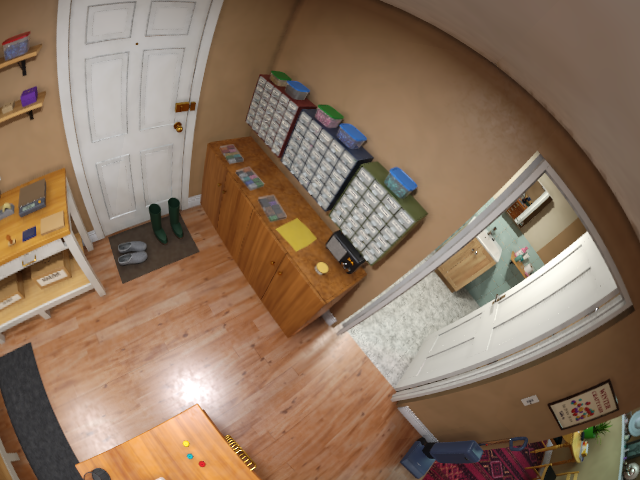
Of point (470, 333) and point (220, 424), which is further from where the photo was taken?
point (470, 333)

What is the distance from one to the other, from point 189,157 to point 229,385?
5.857ft

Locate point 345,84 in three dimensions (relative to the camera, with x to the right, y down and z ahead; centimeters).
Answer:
(14.9, -90.6, 133.1)

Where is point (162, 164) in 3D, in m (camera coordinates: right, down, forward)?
(-1.230, -0.590, 1.725)

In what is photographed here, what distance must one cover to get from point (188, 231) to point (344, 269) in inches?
59.03

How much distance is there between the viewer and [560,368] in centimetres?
88.2

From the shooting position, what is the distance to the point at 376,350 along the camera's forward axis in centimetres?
226.0

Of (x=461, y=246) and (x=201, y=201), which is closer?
(x=461, y=246)

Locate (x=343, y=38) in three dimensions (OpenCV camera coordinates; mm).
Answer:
(137, -1177, 1204)

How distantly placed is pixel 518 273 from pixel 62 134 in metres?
4.700

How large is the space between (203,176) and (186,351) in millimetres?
1453

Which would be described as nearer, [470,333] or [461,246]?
[461,246]

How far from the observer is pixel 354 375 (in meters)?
2.029

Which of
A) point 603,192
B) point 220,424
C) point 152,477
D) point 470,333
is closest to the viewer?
point 152,477

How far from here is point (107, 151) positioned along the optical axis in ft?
4.188

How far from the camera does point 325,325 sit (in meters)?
2.222

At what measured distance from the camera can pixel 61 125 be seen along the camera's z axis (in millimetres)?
883

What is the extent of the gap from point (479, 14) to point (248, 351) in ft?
7.201

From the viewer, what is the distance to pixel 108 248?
5.704 ft

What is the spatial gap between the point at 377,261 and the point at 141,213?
2.003 meters

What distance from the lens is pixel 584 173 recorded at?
2.131 feet

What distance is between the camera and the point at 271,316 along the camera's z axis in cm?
207.3

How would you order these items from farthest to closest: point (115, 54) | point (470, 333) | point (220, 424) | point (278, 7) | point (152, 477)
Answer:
point (470, 333) → point (220, 424) → point (278, 7) → point (115, 54) → point (152, 477)
